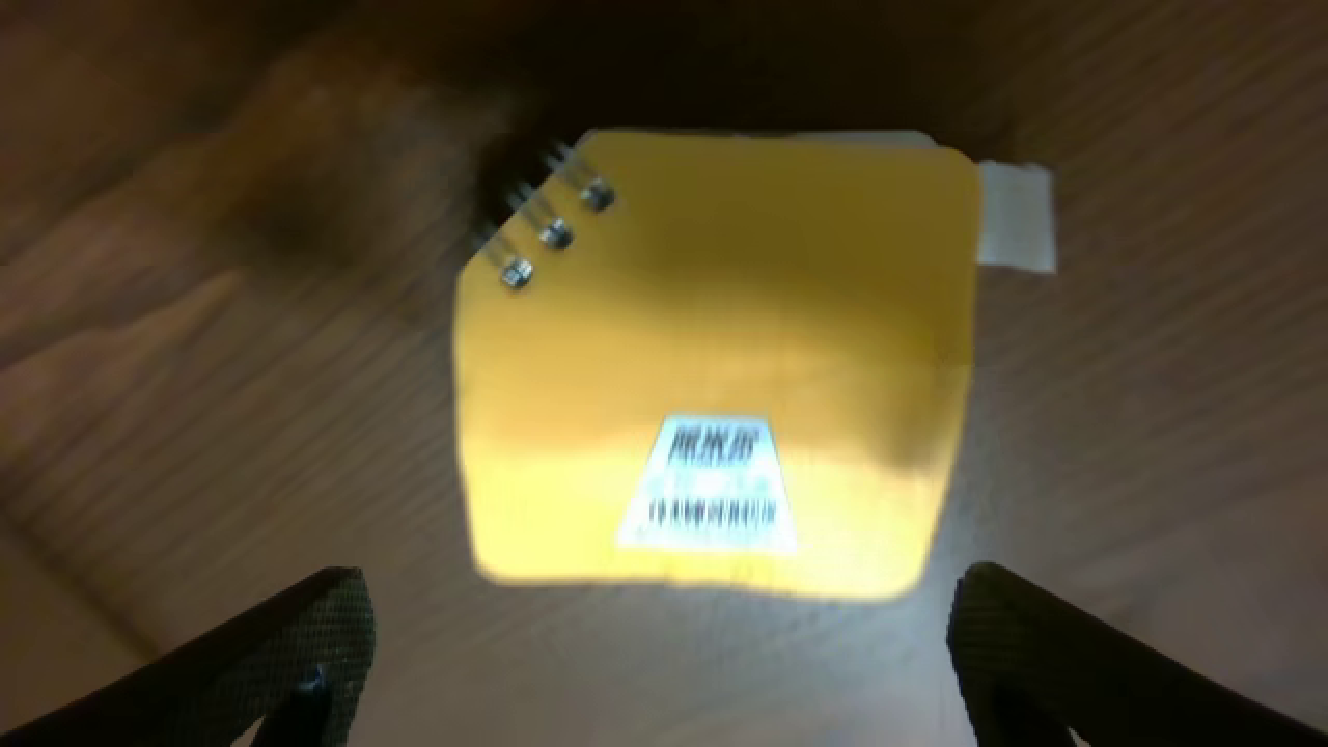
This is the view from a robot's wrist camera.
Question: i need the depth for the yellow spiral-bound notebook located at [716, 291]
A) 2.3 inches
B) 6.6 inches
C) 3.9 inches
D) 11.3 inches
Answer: C

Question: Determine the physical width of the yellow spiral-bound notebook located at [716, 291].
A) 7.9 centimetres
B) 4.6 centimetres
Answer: A

